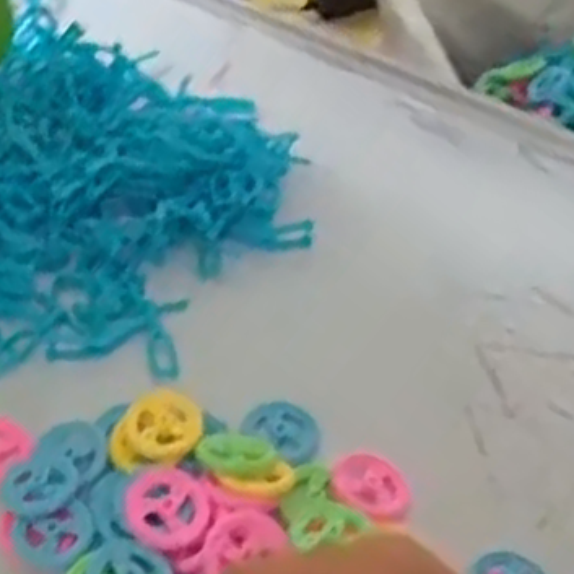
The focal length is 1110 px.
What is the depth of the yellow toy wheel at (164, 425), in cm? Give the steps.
Edges: (125, 421), (203, 421)
Actual span ≈ 3.0 cm
Span in the image = 203 - 125 = 78 px
Depth = focal length × actual span / span in the image = 1110 × 3.0 / 78 = 42.7 cm
